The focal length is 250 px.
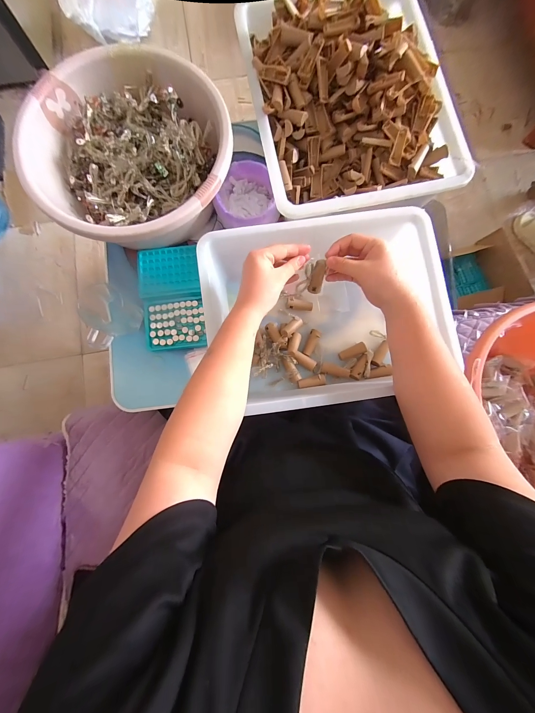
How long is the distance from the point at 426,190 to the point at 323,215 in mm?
168

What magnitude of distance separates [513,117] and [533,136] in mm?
198

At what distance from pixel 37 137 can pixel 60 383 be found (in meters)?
0.86

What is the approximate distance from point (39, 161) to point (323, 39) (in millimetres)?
484

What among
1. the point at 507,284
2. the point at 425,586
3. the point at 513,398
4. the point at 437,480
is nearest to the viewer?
the point at 425,586

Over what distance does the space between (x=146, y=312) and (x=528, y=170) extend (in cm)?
169.2

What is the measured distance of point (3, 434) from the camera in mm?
899

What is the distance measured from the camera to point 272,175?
408 millimetres

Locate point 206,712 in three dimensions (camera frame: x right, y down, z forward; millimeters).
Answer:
(-32, 186, 131)

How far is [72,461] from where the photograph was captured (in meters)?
0.53

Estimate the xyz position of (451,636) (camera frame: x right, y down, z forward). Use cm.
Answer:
(11.1, 16.9, 15.3)

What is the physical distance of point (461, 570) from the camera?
0.18 meters

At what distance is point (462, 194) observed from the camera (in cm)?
110.5

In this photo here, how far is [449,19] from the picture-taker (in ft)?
4.14

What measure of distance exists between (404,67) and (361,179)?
5.83 inches

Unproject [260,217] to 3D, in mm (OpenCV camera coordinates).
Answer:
(-11, -240, 444)

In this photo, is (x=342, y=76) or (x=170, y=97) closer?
(x=342, y=76)

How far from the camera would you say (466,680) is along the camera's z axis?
139mm

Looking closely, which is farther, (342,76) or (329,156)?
(329,156)

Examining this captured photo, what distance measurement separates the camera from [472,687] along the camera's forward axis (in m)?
0.14

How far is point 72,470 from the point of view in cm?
52.7

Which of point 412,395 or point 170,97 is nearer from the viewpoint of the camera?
point 412,395

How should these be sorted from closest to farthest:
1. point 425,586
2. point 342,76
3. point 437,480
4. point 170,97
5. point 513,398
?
1. point 425,586
2. point 437,480
3. point 342,76
4. point 170,97
5. point 513,398
